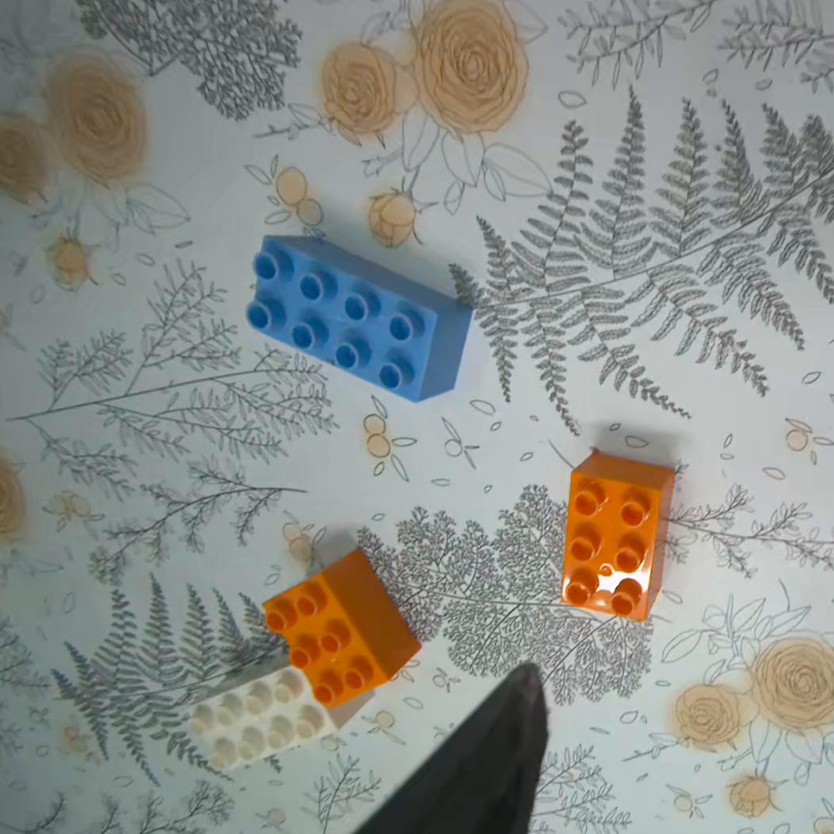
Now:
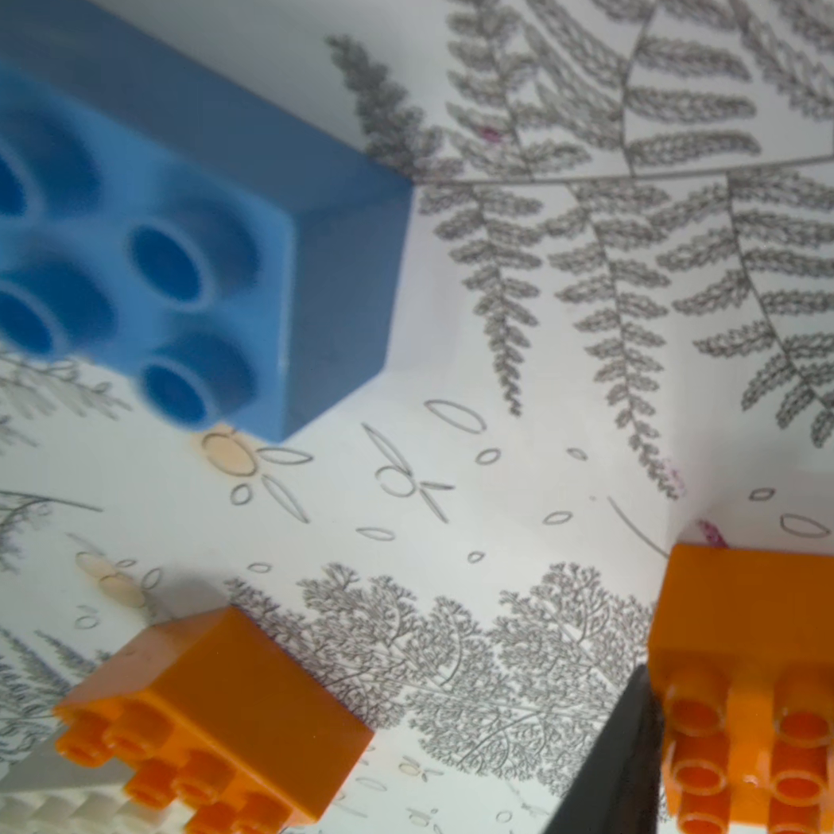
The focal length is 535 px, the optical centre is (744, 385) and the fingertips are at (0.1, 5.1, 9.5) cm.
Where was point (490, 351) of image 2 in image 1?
[498, 373]
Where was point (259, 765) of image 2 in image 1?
[362, 635]
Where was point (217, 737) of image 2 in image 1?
[345, 609]
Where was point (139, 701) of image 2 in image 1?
[312, 582]
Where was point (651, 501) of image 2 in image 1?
[568, 439]
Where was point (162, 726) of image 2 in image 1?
[320, 601]
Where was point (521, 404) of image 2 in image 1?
[510, 396]
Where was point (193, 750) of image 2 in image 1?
[331, 620]
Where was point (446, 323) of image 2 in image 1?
[480, 364]
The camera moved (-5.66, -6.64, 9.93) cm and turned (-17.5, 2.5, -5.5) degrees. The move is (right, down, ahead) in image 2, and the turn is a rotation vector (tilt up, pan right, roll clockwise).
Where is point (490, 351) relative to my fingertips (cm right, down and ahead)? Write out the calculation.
Same point in image 1: (498, 373)
Lens distortion: small
Corrected for the turn = (498, 373) rotated by (17.5, -2.5, 5.5) degrees = (463, 173)
Disparity in y = 173 - 351 = -178 px
Pixels from centre = 173 - 385 = -212 px
Depth = (focal length * move down - pixels from centre * move ahead) / disparity = (535 * (-6.64) - (-212) * 9.93) / (-178) = (-3552.4 - (-2105.16)) / (-178) = -1447.24 / (-178) = 8.1 cm
Right of the camera = (x - centre x) * depth / focal length = (490 - 744) * 8.1 / 535 = -3.8 cm
Down from the camera = (y - centre y) * depth / focal length = (351 - 385) * 8.1 / 535 = -0.5 cm
From the fingertips = (right, down, depth) - fingertips = (-3.8, -0.5, 8.1) - (0.1, 5.1, 9.5) = (-3.9, -5.6, -1.4) cm
Between the fingers? no
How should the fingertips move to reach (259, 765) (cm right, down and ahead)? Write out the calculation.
Same point in image 1: (362, 635)
Lens distortion: small
Corrected for the turn = (362, 635) rotated by (17.5, -2.5, 5.5) degrees = (344, 425)
Disparity in y = 425 - 765 = -340 px
Pixels from centre = 425 - 385 = 40 px
Depth = (focal length * move down - pixels from centre * move ahead) / disparity = (535 * (-6.64) - 40 * 9.93) / (-340) = (-3552.4 - 397.2) / (-340) = -3949.6 / (-340) = 11.6 cm
Right of the camera ≈ -10.6 cm
Down from the camera ≈ 7.7 cm
From the fingertips = (right, down, depth) - fingertips = (-10.6, 7.7, 11.6) - (0.1, 5.1, 9.5) = (-10.7, 2.6, 2.1) cm
Between the fingers? no
